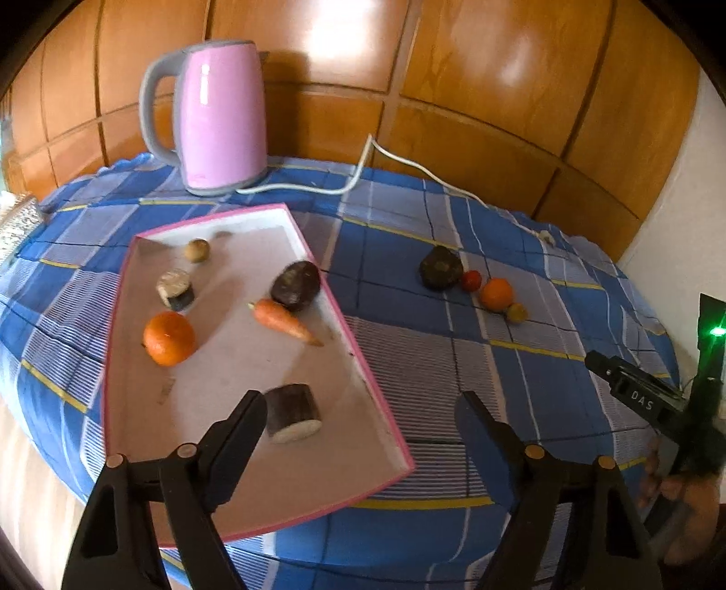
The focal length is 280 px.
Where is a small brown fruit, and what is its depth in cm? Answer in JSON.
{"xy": [198, 251], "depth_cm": 24.1}
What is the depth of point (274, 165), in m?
0.431
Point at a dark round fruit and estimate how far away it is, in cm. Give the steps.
Location: (297, 285)
Edge pixels: (282, 305), (314, 264)
Span in pixels = √((314 − 282)² + (305 − 264)²) = 52 px
Actual span ≈ 4.3 cm
Depth = focal length × actual span / span in pixels = 280 × 4.3 / 52 = 23.2 cm
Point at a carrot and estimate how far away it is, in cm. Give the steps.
Location: (286, 322)
Edge pixels: (252, 303), (322, 344)
Span in pixels = √((322 − 252)² + (344 − 303)²) = 81 px
Actual span ≈ 6.5 cm
Depth = focal length × actual span / span in pixels = 280 × 6.5 / 81 = 22.5 cm
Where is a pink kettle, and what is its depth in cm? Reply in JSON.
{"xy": [222, 118], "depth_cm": 26.9}
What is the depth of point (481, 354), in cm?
24.9
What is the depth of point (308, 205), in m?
0.353
